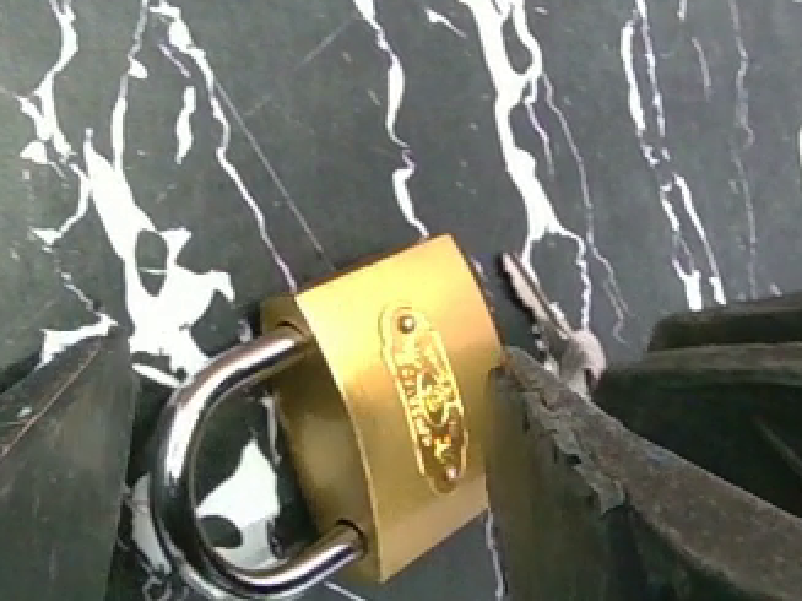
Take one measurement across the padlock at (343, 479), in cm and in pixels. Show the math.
Physical size ~ 4.7 cm
Opposite edges: (275, 298), (382, 580)
Size in the image = sqrt((382 - 275)**2 + (580 - 298)**2) = 302 px
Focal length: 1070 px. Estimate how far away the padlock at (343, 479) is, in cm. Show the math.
Depth = focal length * physical size / size in the image = 1070 * 4.7 / 302 = 16.7 cm
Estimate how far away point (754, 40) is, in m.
0.312
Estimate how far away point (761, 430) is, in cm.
18.3
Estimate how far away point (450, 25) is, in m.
0.215
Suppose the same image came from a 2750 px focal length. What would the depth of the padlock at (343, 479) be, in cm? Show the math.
Depth = focal length * physical size / size in the image = 2750 * 4.7 / 302 = 42.8 cm
